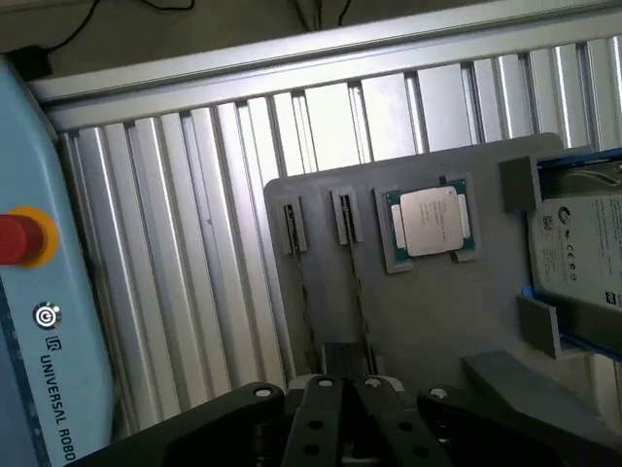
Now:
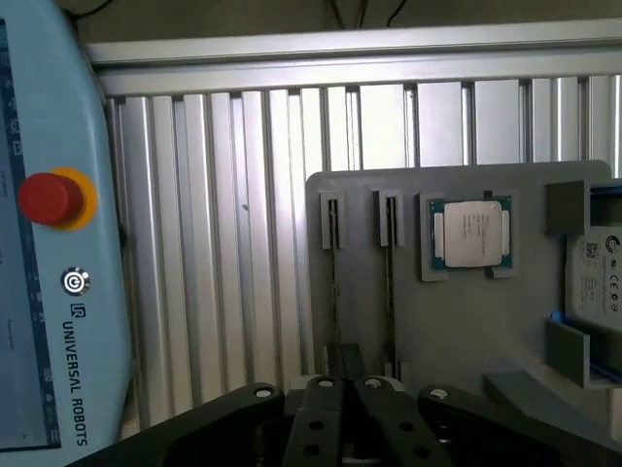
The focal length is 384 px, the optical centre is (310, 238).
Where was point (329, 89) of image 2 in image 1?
[275, 97]
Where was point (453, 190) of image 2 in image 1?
[407, 180]
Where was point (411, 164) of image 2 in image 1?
[366, 160]
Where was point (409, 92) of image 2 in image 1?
[356, 89]
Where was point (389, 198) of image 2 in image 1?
[342, 197]
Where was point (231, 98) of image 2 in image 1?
[182, 118]
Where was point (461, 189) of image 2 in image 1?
[416, 178]
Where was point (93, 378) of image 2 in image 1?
[77, 407]
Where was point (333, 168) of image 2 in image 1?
[289, 173]
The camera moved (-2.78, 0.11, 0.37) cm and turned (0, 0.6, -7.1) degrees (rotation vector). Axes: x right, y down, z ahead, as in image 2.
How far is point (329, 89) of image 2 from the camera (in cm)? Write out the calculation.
Same point in image 1: (275, 97)
Lens distortion: small
Without the rotation = (275, 97) rotated by (0, -0.6, 7.1) degrees = (289, 93)
Shift in x = 289 − 329 = -40 px
Pixels from centre = 289 − 310 = -21 px
Depth = (focal length × move right − pixels from centre × move ahead) ÷ shift = (384 × (-2.78) − (-21) × 0.37) ÷ (-40) = (-1067.52 − (-7.77)) ÷ (-40) = -1059.75 ÷ (-40) = 26.5 cm
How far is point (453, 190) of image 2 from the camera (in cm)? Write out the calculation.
Same point in image 1: (407, 180)
Lens distortion: small
Without the rotation = (407, 180) rotated by (0, -0.6, 7.1) degrees = (409, 192)
Shift in x = 409 − 453 = -44 px
Pixels from centre = 409 − 310 = 99 px
Depth = (focal length × move right − pixels from centre × move ahead) ÷ shift = (384 × (-2.78) − 99 × 0.37) ÷ (-44) = (-1067.52 − 36.63) ÷ (-44) = -1104.15 ÷ (-44) = 25.1 cm
